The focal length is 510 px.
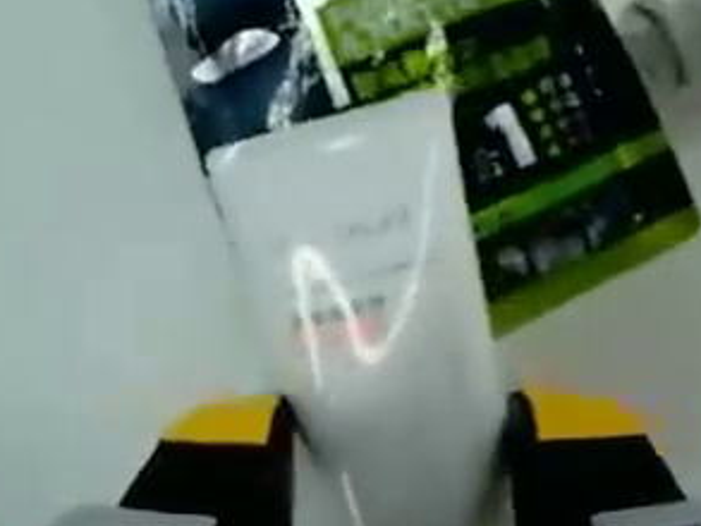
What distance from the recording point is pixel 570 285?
0.12 meters

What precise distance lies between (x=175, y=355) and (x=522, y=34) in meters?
0.13

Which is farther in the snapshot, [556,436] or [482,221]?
[482,221]

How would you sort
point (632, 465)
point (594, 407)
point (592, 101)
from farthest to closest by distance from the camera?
point (592, 101)
point (594, 407)
point (632, 465)

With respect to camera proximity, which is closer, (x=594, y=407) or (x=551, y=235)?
(x=594, y=407)

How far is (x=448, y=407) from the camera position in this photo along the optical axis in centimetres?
10.5

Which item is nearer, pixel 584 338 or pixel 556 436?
pixel 556 436

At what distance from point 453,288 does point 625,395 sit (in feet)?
0.22

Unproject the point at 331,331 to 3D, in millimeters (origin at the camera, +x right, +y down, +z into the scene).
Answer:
(-4, 15, 108)

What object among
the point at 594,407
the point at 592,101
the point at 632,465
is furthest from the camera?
the point at 592,101

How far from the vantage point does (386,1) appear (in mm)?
118

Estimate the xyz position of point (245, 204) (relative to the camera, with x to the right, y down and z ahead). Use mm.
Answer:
(-24, -13, 115)

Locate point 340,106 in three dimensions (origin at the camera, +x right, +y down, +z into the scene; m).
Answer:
(-0.003, -0.038, 0.121)

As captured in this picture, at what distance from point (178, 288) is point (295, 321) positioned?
4.4cm

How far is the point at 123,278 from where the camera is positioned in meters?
0.14

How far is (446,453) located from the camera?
0.11 metres

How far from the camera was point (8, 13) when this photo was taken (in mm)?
136

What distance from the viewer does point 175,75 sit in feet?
0.41

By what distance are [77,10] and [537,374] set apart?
0.18 meters

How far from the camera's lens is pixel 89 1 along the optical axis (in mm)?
132

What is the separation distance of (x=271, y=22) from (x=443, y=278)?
78 mm

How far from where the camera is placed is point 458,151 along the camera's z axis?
12.1 cm

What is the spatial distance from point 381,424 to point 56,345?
0.346 feet
